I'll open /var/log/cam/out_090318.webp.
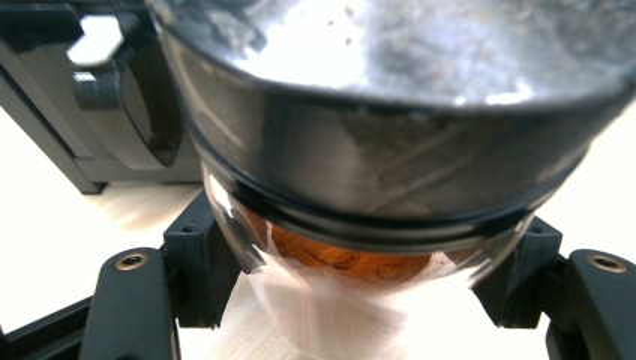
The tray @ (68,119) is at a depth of 13.4cm.
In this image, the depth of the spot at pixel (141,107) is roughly 12.4cm.
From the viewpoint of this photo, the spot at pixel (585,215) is 16.4cm away.
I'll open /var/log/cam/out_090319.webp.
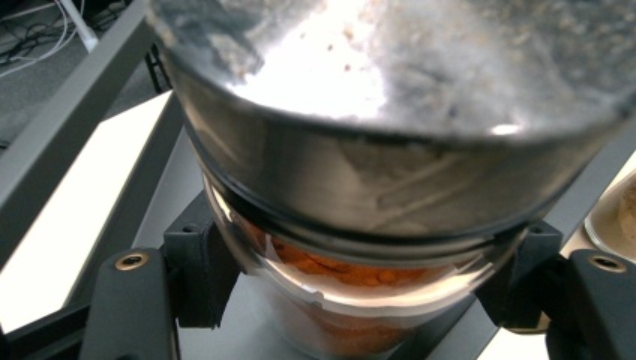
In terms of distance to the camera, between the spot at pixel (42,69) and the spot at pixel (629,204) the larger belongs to the spot at pixel (42,69).
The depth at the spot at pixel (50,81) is 152.7cm.
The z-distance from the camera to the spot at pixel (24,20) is 183.8cm.
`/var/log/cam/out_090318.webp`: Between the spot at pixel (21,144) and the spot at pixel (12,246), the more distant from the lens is the spot at pixel (21,144).
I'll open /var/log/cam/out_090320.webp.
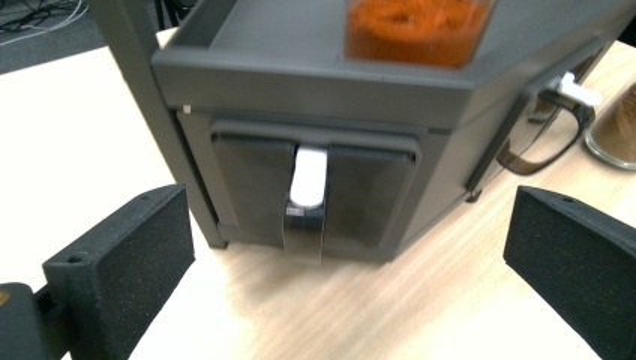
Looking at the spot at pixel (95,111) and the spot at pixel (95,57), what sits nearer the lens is the spot at pixel (95,111).
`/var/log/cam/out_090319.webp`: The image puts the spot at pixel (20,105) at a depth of 141.2cm.
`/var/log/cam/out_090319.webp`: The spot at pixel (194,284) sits 7.4cm from the camera.
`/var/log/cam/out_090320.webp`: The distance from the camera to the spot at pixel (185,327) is 17.3cm.
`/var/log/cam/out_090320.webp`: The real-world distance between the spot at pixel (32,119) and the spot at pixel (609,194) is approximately 46.1cm.
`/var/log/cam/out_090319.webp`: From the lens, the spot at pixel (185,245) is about 7.1cm away.
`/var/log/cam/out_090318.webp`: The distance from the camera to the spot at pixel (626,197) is 16.7cm.
